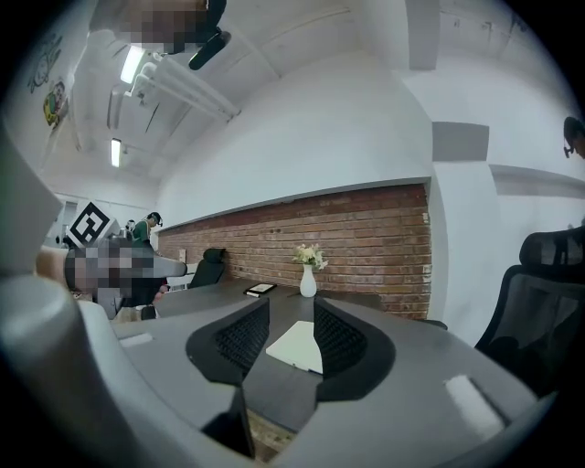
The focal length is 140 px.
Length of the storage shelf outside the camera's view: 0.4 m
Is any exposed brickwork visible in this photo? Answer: Yes, exposed brickwork is visible on the wall.
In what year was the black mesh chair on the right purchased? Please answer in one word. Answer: Unknown
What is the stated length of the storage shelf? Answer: The stated length of the storage shelf is 0.4 m.
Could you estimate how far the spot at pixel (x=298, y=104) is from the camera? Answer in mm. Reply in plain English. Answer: The spot at pixel (x=298, y=104) has a depth from the camera of 989 mm.
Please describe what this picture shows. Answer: The picture shows a room with white upper walls, in which a black two-fingered gripper is positioned over a grey table that holds a white vase of flowers.
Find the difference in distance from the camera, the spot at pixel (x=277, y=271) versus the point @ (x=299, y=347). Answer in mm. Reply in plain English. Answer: The spot at pixel (x=277, y=271) is more remote from the camera than the point @ (x=299, y=347) by 753 mm.
